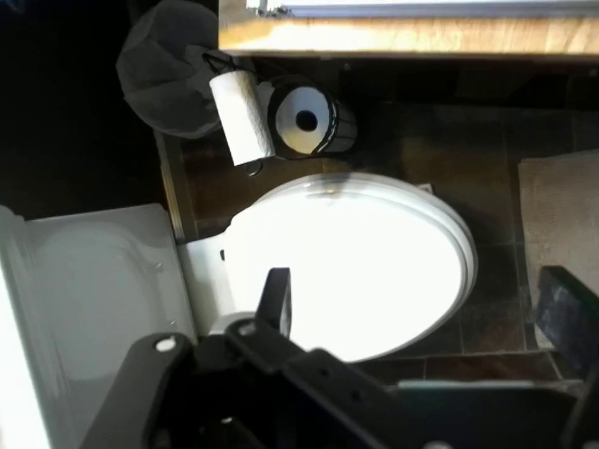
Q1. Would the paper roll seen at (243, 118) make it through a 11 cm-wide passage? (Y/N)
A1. Y

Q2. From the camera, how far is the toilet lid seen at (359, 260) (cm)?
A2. 82.1 cm

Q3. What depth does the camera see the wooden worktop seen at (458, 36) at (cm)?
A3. 43.1 cm

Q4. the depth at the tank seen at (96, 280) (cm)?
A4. 71.3 cm

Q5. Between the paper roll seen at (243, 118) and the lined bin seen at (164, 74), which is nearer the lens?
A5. The paper roll

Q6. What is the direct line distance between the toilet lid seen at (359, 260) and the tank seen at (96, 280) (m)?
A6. 0.431 m

